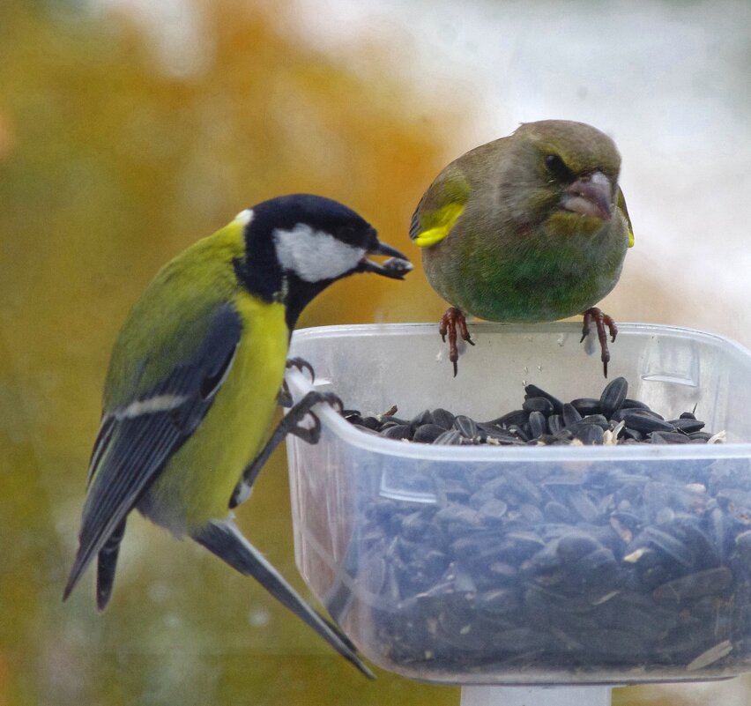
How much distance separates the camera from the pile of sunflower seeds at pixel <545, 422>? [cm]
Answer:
35.0 cm
